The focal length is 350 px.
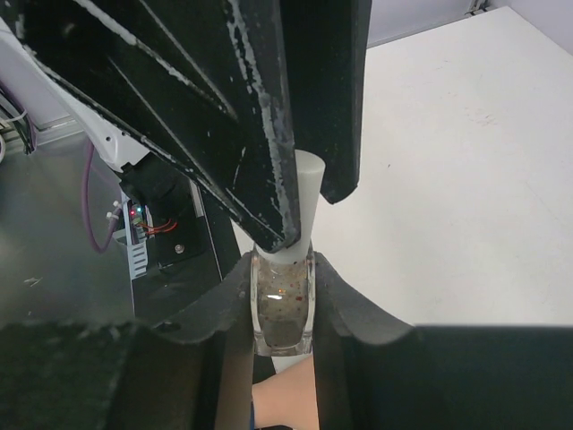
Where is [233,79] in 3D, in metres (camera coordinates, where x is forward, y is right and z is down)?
(0.077, -0.012, -0.031)

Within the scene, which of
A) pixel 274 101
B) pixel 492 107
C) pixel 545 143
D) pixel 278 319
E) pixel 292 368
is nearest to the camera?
pixel 274 101

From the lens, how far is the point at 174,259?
51.8 cm

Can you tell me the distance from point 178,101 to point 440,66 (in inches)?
28.61

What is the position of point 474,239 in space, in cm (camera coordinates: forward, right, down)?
(49.3, 26.6, 2.8)

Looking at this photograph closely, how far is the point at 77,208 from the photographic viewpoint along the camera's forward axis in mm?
596

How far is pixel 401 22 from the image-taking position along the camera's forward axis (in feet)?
2.503

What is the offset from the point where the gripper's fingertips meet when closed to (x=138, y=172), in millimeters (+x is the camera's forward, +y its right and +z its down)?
(289, -187, -77)

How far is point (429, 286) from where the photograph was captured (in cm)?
46.7

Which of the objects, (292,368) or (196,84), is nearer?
(196,84)

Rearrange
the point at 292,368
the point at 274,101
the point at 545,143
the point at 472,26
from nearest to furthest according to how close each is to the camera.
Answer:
1. the point at 274,101
2. the point at 292,368
3. the point at 545,143
4. the point at 472,26

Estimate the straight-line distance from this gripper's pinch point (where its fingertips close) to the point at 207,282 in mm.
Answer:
374

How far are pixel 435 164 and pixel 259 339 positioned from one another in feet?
1.739

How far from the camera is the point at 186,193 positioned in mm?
555

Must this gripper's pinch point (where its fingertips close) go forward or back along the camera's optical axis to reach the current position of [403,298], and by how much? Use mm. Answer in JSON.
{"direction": "forward", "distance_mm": 313}

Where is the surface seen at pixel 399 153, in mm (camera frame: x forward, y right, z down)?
(583, 187, -110)

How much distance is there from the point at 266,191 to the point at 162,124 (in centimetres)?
3.3

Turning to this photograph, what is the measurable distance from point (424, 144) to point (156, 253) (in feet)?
1.541

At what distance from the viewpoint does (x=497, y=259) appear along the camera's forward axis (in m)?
0.476

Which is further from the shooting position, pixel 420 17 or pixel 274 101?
pixel 420 17

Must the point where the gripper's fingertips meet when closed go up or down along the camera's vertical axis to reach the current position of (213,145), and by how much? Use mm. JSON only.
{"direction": "up", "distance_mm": 37}

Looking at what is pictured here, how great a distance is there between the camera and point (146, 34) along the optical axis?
0.275 ft

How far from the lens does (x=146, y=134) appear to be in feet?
0.300

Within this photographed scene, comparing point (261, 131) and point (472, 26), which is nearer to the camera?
point (261, 131)

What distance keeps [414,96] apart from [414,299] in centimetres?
38.9

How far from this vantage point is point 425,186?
0.545 m

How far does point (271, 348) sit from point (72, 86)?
95 mm
